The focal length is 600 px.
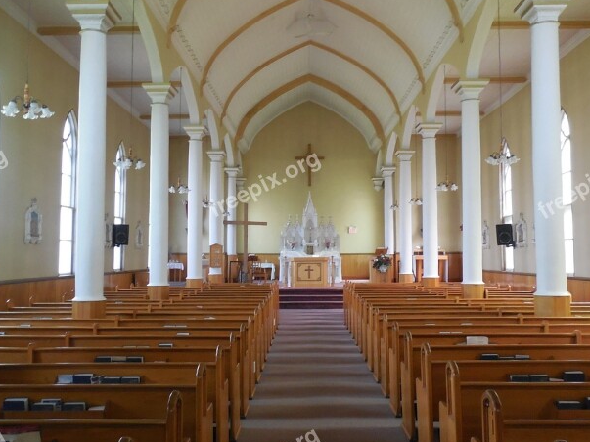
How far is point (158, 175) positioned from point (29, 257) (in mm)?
3322

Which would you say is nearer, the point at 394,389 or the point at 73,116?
the point at 394,389

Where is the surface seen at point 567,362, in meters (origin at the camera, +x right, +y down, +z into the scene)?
(1.91, 0.99, 4.21)

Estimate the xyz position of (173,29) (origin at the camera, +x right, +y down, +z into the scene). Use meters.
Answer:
(-2.38, -3.75, 11.64)

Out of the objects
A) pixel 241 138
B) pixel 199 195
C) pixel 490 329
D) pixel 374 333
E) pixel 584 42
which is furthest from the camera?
pixel 241 138

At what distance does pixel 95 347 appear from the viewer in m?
5.14

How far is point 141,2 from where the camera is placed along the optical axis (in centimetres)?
979

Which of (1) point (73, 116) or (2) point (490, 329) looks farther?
(1) point (73, 116)

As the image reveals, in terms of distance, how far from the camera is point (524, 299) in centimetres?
1012

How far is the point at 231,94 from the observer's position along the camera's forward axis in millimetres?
18292

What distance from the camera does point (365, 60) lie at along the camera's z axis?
57.1ft

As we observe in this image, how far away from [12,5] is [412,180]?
630 inches

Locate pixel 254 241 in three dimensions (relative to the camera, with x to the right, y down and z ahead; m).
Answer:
(-1.67, 0.83, 24.70)

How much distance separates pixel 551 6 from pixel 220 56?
9486mm

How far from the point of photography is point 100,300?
7.81m

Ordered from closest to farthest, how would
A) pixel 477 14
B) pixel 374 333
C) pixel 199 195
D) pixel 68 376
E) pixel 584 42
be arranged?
pixel 68 376 < pixel 374 333 < pixel 477 14 < pixel 584 42 < pixel 199 195

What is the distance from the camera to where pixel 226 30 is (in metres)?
14.2

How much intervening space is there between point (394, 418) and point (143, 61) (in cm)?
1187

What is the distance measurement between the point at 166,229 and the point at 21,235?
2960 mm

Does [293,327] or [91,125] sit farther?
[293,327]

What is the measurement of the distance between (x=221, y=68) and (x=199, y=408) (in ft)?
45.4

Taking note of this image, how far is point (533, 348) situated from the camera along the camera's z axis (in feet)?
15.8

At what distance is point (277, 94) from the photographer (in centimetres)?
2159
